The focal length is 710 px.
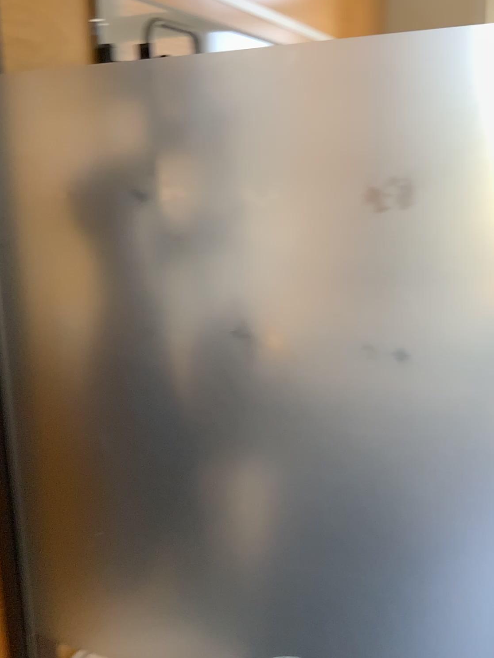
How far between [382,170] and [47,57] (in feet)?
2.97

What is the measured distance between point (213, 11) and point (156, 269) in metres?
1.38

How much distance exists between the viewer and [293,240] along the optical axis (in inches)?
46.6

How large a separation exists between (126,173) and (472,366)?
2.25ft

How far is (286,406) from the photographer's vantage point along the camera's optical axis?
1.26 m

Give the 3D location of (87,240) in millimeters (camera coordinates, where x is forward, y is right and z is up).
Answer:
(1411, -319, 177)

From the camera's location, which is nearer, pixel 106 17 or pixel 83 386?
pixel 83 386

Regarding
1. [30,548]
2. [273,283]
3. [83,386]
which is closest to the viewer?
[273,283]

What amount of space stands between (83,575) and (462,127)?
1196 mm

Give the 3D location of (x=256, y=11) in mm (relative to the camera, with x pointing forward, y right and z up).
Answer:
(2604, 35, 1170)

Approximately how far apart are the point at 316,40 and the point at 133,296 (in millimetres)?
570

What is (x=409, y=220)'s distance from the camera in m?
1.10

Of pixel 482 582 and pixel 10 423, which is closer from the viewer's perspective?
pixel 482 582

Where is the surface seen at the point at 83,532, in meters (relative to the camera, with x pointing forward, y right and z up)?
(1.55, -0.35, -0.44)

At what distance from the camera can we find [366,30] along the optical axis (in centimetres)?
381

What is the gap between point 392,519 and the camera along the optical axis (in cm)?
123

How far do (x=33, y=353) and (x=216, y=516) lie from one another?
1.63 feet

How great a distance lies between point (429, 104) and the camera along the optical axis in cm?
105

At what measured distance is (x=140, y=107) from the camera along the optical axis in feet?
4.01

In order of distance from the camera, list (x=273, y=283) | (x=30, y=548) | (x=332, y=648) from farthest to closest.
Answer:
(x=30, y=548) → (x=332, y=648) → (x=273, y=283)

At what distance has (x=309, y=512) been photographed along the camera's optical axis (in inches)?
51.6

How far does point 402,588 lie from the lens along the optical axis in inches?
49.4

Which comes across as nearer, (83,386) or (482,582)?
(482,582)
